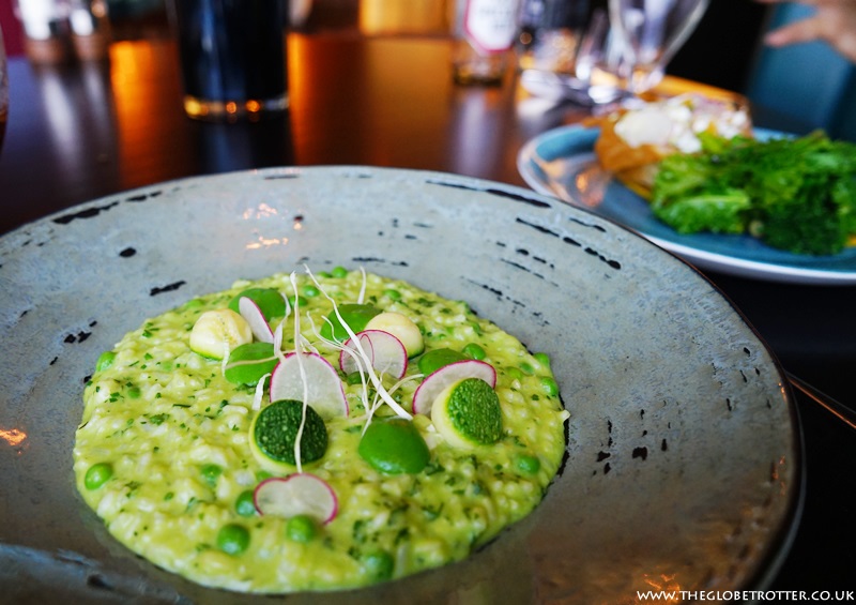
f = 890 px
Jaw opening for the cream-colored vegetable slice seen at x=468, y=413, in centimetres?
~2.1 centimetres
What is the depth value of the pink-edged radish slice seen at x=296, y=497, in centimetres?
~23.5 centimetres
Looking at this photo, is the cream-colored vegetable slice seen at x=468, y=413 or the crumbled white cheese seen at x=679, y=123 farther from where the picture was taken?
The crumbled white cheese
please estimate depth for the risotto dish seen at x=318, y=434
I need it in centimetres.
~25.4 centimetres
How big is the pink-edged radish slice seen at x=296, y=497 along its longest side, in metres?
~0.023 metres
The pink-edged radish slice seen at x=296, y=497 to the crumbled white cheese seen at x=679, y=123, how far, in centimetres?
~31.4 centimetres
